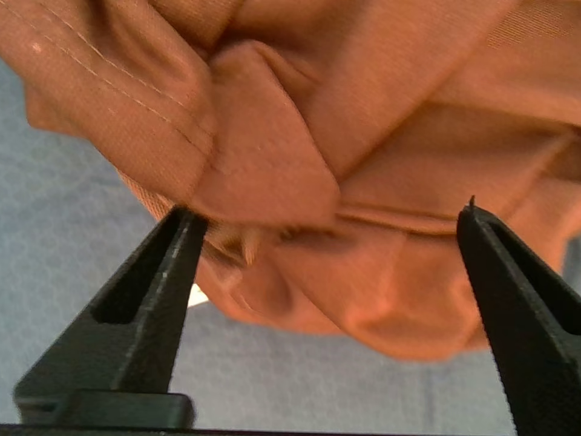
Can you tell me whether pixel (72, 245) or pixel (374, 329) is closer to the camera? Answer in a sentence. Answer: The nearer one is pixel (374, 329).
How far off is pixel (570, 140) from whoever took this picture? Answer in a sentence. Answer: The camera is 0.146 m from pixel (570, 140).
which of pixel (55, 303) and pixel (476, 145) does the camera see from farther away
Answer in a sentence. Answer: The more distant is pixel (55, 303).
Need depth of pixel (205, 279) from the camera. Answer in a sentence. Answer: Pixel (205, 279) sits about 0.164 m away.
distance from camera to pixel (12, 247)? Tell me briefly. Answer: Maybe 0.175 m.
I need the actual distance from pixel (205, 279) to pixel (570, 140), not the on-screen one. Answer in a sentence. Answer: My estimate is 0.154 m.
